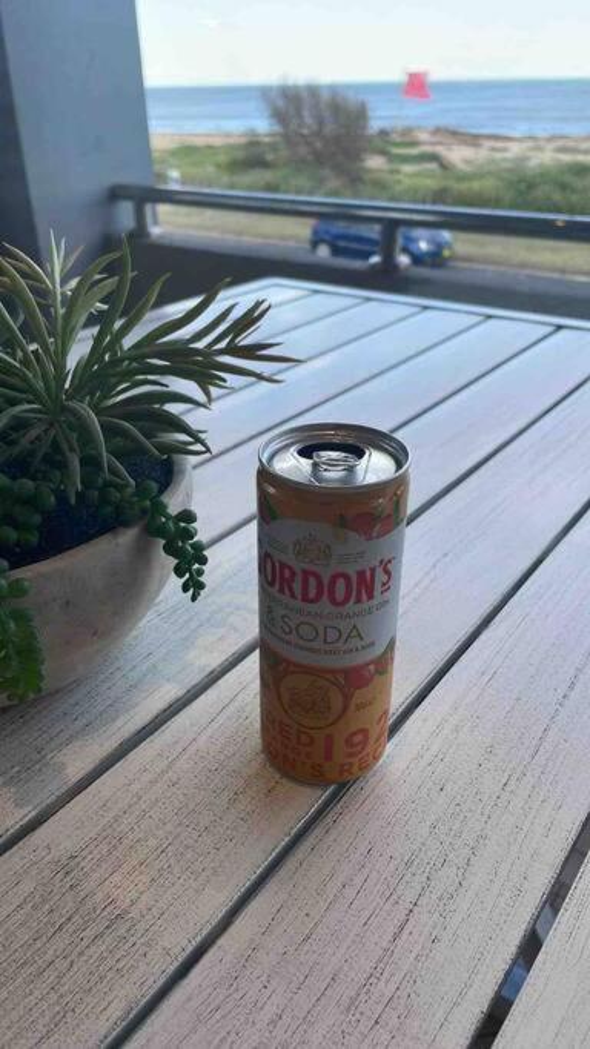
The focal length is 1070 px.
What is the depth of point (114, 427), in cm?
46.3
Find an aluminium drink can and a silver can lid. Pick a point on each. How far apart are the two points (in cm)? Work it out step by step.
Aluminium drink can: at (329, 595), depth ≈ 38.5 cm
Silver can lid: at (335, 456), depth ≈ 39.8 cm
Offset across the image ≈ 5.1 cm
Depth offset = 39.8 - 38.5 = 1.3 cm
Straight-line distance = √(offset across the image² + depth offset²) = √(5.1² + 1.3²) = 5.3 cm
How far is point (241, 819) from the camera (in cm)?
41.7
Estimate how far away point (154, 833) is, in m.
0.412
